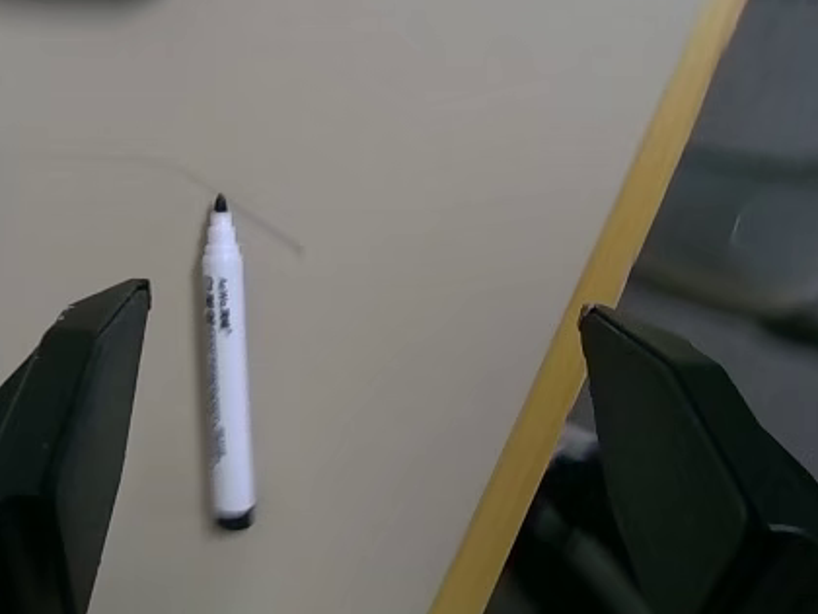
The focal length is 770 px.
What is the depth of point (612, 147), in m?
0.29
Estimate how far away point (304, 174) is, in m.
0.28
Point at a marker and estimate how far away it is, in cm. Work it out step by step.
Location: (224, 262)
Endpoints: (218, 197), (235, 528)
Size in the image = √((235 - 218)² + (528 - 197)²) = 331 px
Actual size ≈ 12.2 cm
Depth = focal length × actual size / size in the image = 770 × 12.2 / 331 = 28.4 cm
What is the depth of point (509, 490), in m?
0.30
